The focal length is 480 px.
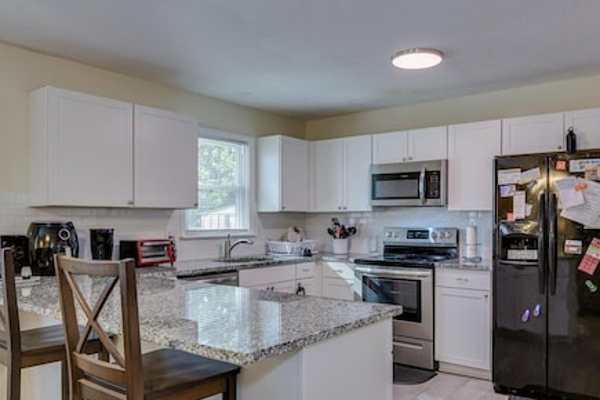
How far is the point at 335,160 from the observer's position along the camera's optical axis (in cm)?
499

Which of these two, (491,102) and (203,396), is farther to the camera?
(491,102)

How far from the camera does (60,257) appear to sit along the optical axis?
149 centimetres

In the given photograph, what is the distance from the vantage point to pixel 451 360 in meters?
3.87

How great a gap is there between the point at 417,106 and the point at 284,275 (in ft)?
6.86

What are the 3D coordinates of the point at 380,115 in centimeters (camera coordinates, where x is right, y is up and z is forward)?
(83, 87, 505)

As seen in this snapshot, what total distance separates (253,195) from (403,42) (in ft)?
7.69

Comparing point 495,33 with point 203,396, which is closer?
point 203,396

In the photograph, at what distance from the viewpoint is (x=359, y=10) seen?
264 cm

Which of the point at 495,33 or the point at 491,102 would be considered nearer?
the point at 495,33

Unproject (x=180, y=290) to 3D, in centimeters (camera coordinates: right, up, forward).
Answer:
(-60, -45, 238)

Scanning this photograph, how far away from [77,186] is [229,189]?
5.62ft

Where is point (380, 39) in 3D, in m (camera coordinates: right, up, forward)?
(0.50, 1.00, 3.05)

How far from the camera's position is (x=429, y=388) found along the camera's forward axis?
11.7ft

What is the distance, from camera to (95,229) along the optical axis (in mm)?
3489

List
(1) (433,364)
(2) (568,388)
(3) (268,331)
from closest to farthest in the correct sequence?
(3) (268,331)
(2) (568,388)
(1) (433,364)

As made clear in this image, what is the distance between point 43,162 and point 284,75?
6.02 ft

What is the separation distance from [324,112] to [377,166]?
0.96 m

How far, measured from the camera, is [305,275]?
452 cm

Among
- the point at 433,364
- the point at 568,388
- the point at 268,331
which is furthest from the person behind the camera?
the point at 433,364

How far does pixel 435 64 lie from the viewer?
336 centimetres

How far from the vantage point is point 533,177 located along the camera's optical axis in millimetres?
3350

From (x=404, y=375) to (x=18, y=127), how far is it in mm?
3370
